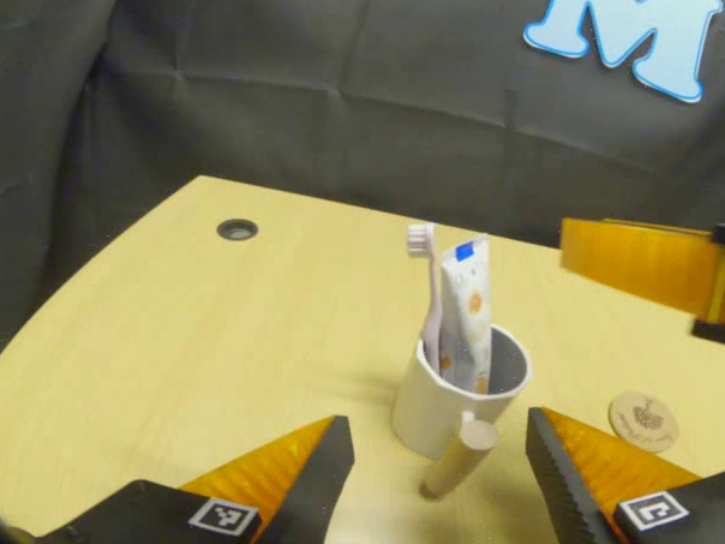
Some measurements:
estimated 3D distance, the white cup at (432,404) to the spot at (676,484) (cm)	18.2
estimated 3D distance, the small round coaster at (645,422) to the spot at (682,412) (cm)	7.7
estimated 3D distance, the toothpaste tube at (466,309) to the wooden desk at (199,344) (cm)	25.7
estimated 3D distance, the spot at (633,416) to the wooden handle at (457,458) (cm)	26.3
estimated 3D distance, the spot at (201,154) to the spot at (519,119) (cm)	64.7
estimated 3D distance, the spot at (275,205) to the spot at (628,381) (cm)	59.1
